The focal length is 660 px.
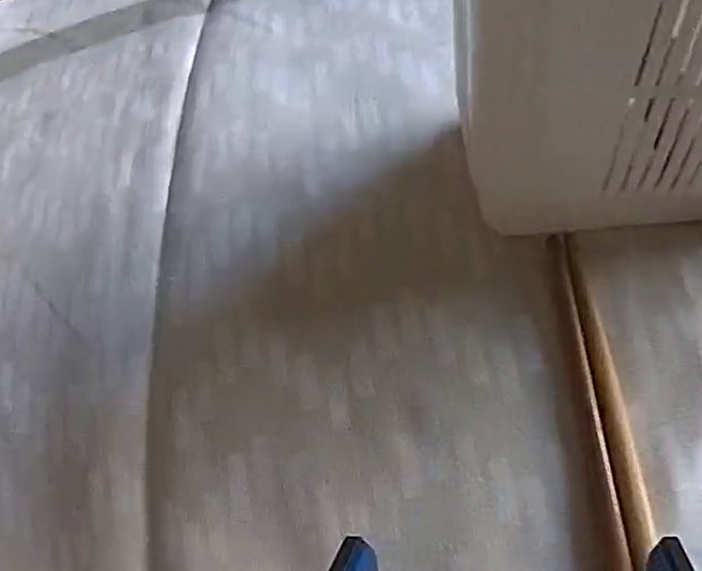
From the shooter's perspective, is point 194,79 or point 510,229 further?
point 194,79

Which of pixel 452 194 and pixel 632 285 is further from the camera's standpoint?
pixel 452 194

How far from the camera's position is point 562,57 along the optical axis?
0.114m

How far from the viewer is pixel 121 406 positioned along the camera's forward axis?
6.73 inches

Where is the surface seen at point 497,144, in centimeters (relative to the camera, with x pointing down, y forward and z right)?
(-3.1, 13.9, 3.1)

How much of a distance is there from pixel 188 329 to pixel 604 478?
11.5 centimetres

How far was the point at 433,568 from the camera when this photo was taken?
0.453 feet

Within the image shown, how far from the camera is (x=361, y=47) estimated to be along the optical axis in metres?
0.220

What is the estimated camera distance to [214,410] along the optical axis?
165 mm

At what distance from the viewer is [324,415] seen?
0.160 metres

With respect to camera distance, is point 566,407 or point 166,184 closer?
point 566,407

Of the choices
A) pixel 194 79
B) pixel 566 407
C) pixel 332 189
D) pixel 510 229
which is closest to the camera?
pixel 566 407

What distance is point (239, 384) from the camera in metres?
0.168

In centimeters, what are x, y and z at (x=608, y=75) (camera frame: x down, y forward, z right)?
(-4.2, 11.7, 4.7)

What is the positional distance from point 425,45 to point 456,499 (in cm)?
15.0

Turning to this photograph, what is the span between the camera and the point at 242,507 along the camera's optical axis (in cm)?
15.2

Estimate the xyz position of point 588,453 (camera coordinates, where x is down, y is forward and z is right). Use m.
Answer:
(0.039, 0.144, 0.055)

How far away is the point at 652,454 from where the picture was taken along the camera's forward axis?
0.461ft

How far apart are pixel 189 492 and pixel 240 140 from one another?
109mm

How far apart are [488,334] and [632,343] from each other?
0.037 metres

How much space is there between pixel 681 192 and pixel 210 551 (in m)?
0.148

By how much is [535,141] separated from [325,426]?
0.082 metres

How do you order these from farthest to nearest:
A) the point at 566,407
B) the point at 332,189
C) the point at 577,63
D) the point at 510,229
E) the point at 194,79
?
the point at 194,79 → the point at 332,189 → the point at 510,229 → the point at 566,407 → the point at 577,63
